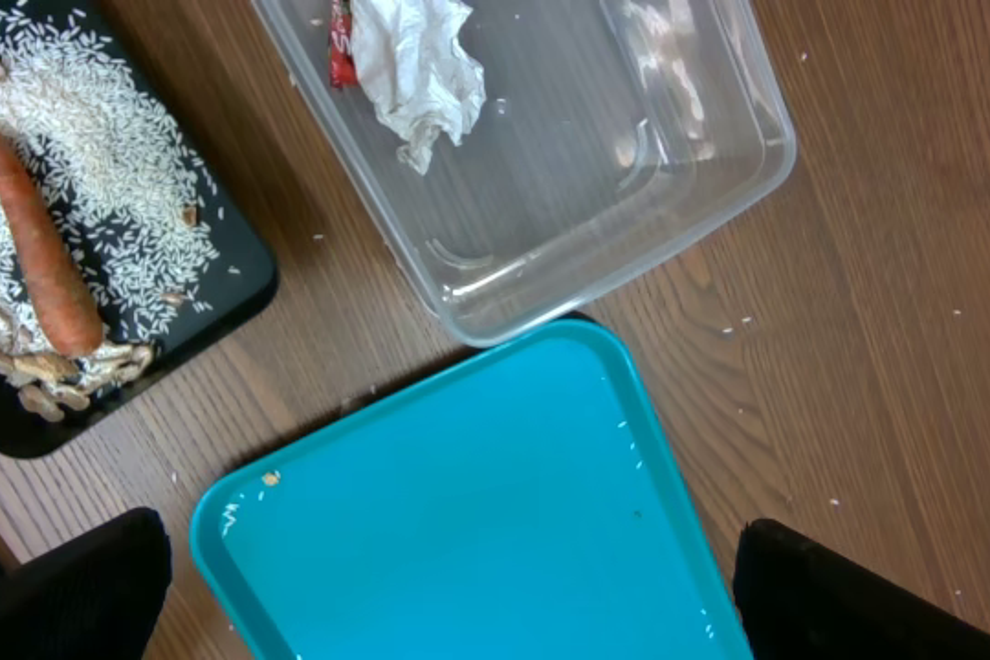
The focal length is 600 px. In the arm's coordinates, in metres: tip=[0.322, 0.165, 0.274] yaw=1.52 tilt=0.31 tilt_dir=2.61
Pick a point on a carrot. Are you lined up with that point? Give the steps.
Carrot: at (59, 294)
Going straight down, the gripper lands at: (387, 307)
Error right in the image ~ -0.173 m
Error up in the image ~ 0.013 m
Image right, in the arm's axes = (cos(yaw), sin(yaw)) = (cos(1.52), sin(1.52)) = (0.051, 0.999)
Image up, in the arm's axes = (-sin(yaw), cos(yaw)) = (-0.999, 0.051)
Move = error right * image right + error up * image up = -0.173 * (0.051, 0.999) + 0.013 * (-0.999, 0.051) = (-0.022, -0.172) m
New position = tip + move = (0.322, 0.165) + (-0.022, -0.172) = (0.300, -0.007) m
Distance to move = sqrt((-0.022)**2 + (-0.172)**2) = 0.173 m
Lined up (within 0.02 m)? 0.173 >= 0.02, so no
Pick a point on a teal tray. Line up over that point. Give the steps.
Teal tray: at (472, 528)
Going straight down, the gripper lands at: (387, 307)
Error right in the image ~ 0.055 m
Error up in the image ~ -0.150 m
Image right, in the arm's axes = (cos(yaw), sin(yaw)) = (cos(1.52), sin(1.52)) = (0.051, 0.999)
Image up, in the arm's axes = (-sin(yaw), cos(yaw)) = (-0.999, 0.051)
Move = error right * image right + error up * image up = 0.055 * (0.051, 0.999) + (-0.150) * (-0.999, 0.051) = (0.153, 0.047) m
New position = tip + move = (0.322, 0.165) + (0.153, 0.047) = (0.475, 0.212) m
Distance to move = sqrt(0.153**2 + 0.047**2) = 0.160 m
Lined up before moving (within 0.02 m)? 0.160 >= 0.02, so no
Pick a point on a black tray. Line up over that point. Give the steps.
Black tray: at (15, 431)
Going straight down, the gripper lands at: (387, 307)
Error right in the image ~ -0.213 m
Error up in the image ~ -0.067 m
Image right, in the arm's axes = (cos(yaw), sin(yaw)) = (cos(1.52), sin(1.52)) = (0.051, 0.999)
Image up, in the arm's axes = (-sin(yaw), cos(yaw)) = (-0.999, 0.051)
Move = error right * image right + error up * image up = -0.213 * (0.051, 0.999) + (-0.067) * (-0.999, 0.051) = (0.056, -0.216) m
New position = tip + move = (0.322, 0.165) + (0.056, -0.216) = (0.378, -0.051) m
Distance to move = sqrt(0.056**2 + (-0.216)**2) = 0.223 m
Lined up before moving (within 0.02 m)? 0.223 >= 0.02, so no
